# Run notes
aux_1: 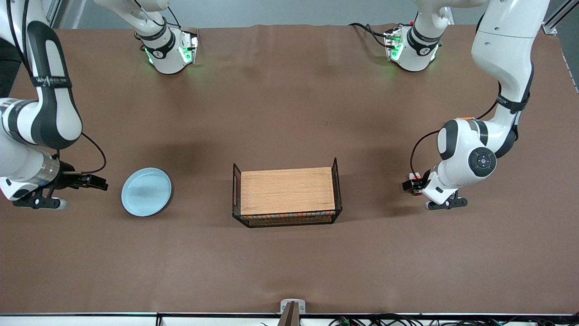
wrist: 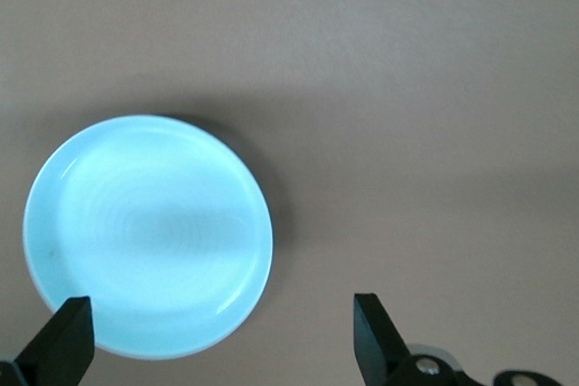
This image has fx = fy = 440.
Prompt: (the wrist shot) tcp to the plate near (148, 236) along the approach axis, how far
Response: Approximately 17.5 centimeters

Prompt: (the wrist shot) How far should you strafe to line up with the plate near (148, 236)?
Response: Left by 6.7 centimeters

